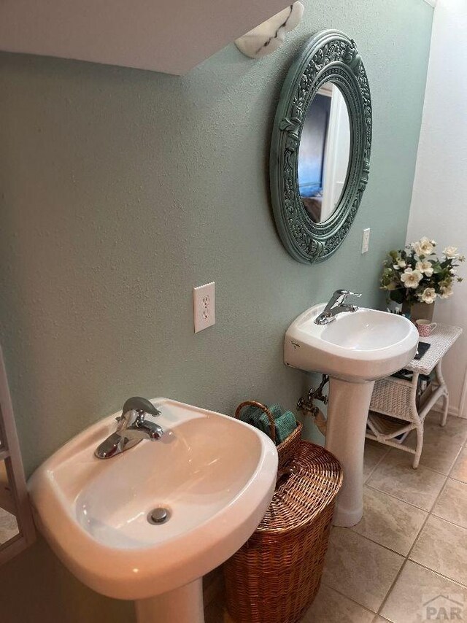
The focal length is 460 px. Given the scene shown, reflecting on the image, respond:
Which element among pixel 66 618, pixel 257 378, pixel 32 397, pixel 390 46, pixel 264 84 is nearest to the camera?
pixel 32 397

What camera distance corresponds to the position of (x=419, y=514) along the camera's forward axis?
1.89 m

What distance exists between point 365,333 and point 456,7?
1.62 m

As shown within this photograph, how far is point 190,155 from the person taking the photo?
3.64 feet

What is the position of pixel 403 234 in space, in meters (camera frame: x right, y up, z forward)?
(0.94, 0.42, 2.53)

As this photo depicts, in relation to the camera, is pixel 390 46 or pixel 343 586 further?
pixel 390 46

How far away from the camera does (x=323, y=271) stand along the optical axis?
183 cm

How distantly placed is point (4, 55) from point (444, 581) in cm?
194

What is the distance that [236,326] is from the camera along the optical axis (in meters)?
1.41

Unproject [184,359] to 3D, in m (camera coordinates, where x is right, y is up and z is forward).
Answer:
(-0.13, -0.13, 1.24)

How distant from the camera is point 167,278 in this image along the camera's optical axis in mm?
1124

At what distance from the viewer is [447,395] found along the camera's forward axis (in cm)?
248

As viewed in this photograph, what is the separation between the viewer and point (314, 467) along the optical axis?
1.50 meters

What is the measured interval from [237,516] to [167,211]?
68cm

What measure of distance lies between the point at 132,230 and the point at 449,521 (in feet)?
5.66

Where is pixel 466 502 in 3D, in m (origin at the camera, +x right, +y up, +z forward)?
(1.00, -0.82, 1.96)

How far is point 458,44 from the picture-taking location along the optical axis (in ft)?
7.18

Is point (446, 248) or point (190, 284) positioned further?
point (446, 248)

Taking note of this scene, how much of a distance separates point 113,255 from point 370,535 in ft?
4.95

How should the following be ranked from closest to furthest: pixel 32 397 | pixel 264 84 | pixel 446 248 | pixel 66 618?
pixel 32 397 → pixel 66 618 → pixel 264 84 → pixel 446 248

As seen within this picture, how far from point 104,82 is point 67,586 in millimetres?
1090

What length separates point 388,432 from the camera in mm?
2189
